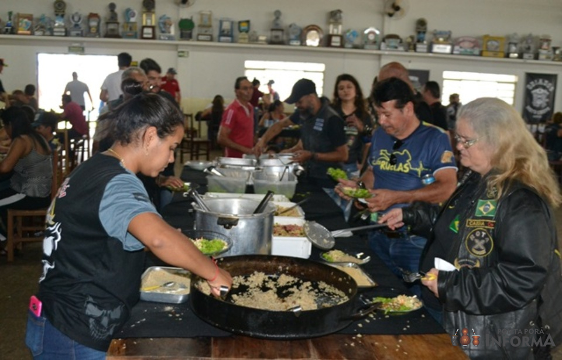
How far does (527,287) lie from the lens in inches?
66.1

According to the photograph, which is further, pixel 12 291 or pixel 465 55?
pixel 465 55

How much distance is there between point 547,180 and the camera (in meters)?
1.79

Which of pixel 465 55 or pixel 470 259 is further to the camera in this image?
pixel 465 55

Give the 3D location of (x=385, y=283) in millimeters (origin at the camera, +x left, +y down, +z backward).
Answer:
(-380, 377, -2107)

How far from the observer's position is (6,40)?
1195 centimetres

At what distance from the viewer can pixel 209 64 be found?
12.5 metres

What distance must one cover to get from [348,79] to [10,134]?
2.91 metres

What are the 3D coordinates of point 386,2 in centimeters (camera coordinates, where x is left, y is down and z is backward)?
(-228, -386, -1259)

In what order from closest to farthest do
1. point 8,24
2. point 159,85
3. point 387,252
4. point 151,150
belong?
point 151,150 < point 387,252 < point 159,85 < point 8,24

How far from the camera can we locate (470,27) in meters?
12.9

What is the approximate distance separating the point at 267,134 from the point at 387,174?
2581 millimetres

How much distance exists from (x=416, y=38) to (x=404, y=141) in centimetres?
1054

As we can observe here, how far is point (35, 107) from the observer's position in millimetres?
10484

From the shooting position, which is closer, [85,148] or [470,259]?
[470,259]

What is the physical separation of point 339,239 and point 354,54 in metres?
10.5

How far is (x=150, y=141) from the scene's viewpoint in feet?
5.29

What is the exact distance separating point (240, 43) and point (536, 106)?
22.8ft

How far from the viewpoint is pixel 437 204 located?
2.72 m

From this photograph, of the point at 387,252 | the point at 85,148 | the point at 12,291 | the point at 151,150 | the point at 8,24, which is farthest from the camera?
the point at 8,24

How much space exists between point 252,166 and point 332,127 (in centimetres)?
81

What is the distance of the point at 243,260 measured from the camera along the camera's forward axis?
1.90 meters

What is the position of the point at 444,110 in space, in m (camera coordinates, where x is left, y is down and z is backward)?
(-1.55, -0.66, -5.53)
